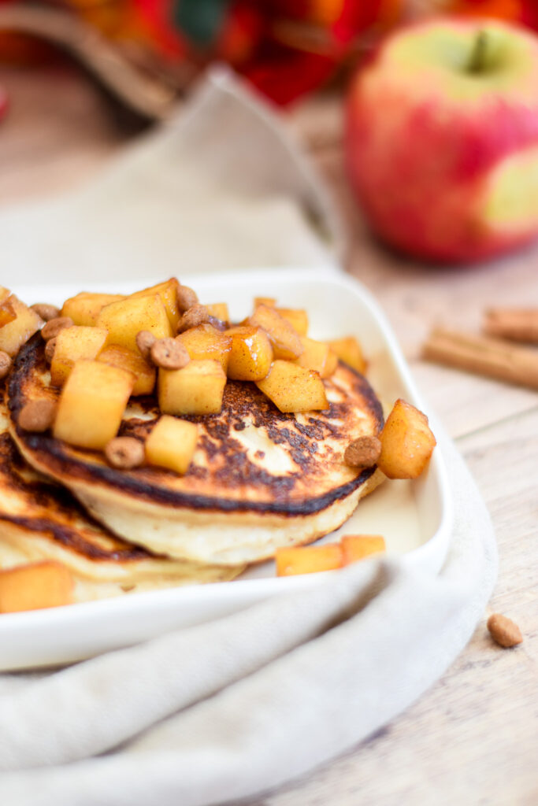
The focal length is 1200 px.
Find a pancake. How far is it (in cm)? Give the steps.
Position in the image: (224, 475)
Edges: (21, 452), (379, 478)
Size in pixels = sqrt((379 - 21)^2 + (478 - 452)^2) = 359 px
Real size: about 9.4 cm
Distance = focal length * real size / size in pixels = 1200 * 9.4 / 359 = 31.4 cm
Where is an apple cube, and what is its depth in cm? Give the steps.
Position in the image: (93, 404)
Edges: (72, 444), (110, 367)
Size in pixels = sqrt((110 - 72)^2 + (444 - 367)^2) = 86 px
Real size: about 2.2 cm
Distance = focal length * real size / size in pixels = 1200 * 2.2 / 86 = 30.7 cm
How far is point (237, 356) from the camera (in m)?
0.344
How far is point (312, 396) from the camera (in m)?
0.344
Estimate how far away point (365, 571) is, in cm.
30.4
